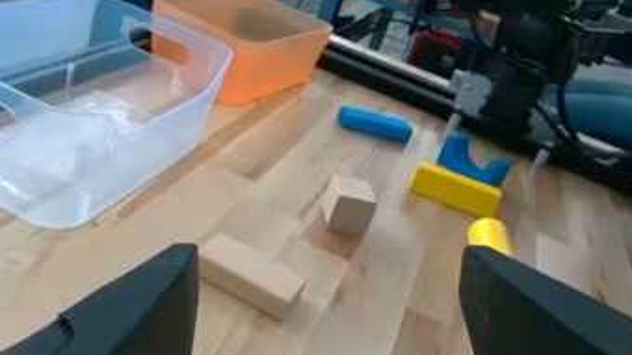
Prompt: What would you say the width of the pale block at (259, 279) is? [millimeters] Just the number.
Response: 29

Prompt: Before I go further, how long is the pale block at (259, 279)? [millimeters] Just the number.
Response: 60

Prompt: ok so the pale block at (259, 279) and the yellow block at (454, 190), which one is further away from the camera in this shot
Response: yellow block

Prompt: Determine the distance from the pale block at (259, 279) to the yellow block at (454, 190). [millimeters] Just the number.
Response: 249

